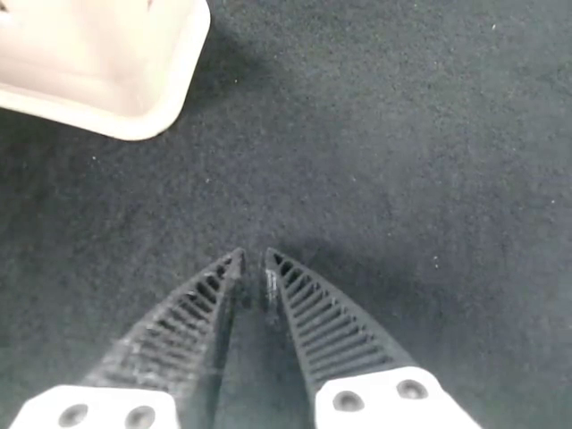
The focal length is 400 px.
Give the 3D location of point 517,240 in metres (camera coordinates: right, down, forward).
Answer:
(0.085, 0.012, 0.146)

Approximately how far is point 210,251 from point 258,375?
4.2 centimetres

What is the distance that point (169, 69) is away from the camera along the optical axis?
139 millimetres

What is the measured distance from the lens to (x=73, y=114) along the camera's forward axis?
13.7 centimetres

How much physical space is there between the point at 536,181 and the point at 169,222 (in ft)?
0.44

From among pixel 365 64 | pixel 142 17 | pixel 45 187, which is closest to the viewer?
pixel 142 17

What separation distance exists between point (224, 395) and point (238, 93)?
4.00 inches

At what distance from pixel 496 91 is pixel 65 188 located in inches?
6.41

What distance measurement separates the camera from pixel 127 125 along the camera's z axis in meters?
0.14

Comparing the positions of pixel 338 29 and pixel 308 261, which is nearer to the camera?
pixel 308 261

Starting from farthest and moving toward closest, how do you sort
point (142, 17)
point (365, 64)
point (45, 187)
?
point (365, 64) > point (45, 187) > point (142, 17)

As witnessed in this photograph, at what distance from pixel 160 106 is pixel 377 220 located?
8.5 cm

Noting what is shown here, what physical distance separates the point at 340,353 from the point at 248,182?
0.235ft

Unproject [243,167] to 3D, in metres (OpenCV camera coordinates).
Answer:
(-0.013, -0.014, 0.143)

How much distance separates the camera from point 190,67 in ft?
0.48

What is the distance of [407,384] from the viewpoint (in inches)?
3.12

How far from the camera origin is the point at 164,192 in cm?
13.9

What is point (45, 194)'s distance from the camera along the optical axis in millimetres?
135

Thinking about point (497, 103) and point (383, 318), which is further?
point (497, 103)

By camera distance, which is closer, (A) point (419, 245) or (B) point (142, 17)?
(B) point (142, 17)

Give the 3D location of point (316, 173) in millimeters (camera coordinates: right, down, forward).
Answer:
(13, -12, 145)

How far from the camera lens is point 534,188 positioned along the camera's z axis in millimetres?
152

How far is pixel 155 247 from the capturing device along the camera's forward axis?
0.13 meters
